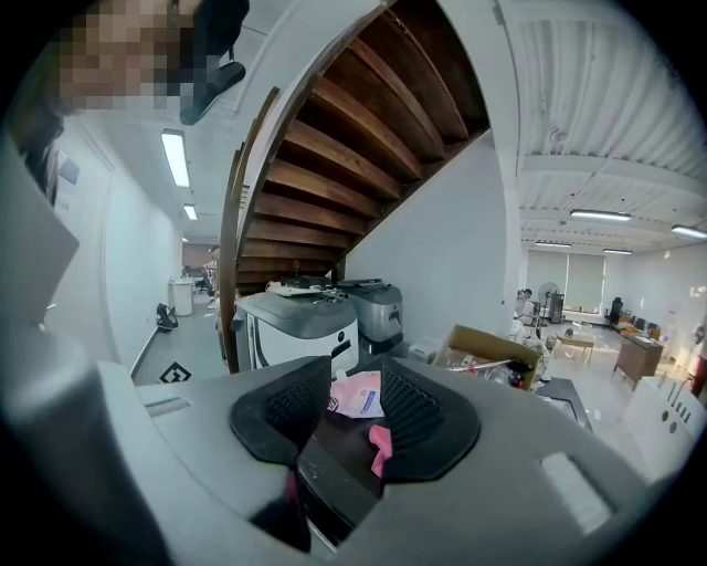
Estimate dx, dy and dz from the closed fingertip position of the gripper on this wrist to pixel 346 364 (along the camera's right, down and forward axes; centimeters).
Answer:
(-3.4, 39.5, 69.0)

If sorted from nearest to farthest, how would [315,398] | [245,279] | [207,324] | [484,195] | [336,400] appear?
[315,398]
[336,400]
[484,195]
[245,279]
[207,324]

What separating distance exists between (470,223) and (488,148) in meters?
0.69

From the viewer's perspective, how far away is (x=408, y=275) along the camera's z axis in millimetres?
1517

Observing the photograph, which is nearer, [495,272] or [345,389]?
[345,389]

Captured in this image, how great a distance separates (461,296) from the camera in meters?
1.22

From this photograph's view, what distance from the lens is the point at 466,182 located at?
3.627ft

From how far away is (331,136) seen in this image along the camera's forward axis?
2.798ft

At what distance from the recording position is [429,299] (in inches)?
55.02

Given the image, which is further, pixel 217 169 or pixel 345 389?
pixel 217 169

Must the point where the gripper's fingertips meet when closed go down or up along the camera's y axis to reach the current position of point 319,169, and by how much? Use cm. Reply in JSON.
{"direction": "up", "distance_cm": 79.6}

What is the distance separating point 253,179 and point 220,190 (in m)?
2.49

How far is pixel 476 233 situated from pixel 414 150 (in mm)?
829

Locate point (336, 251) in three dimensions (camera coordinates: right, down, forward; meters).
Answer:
(-0.225, -0.323, 2.066)

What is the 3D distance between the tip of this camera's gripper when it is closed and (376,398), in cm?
38.6

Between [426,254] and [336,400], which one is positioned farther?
[426,254]

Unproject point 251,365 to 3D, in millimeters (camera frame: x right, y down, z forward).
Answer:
(-527, 453, 714)

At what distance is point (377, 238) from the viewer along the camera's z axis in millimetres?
1722

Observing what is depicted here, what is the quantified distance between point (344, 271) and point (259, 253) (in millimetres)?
1030

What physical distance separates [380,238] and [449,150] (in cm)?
104.3

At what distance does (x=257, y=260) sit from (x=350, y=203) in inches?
44.63

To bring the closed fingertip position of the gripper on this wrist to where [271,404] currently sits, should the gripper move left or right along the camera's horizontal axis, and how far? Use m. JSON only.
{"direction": "left", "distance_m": 0.025}

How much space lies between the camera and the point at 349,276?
2.02 metres

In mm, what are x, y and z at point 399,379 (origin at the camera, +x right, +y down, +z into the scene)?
(27, 61, 88)

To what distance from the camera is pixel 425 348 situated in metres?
1.09

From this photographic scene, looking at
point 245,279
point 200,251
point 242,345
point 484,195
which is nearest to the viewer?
point 242,345

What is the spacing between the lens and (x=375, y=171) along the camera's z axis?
1163 millimetres
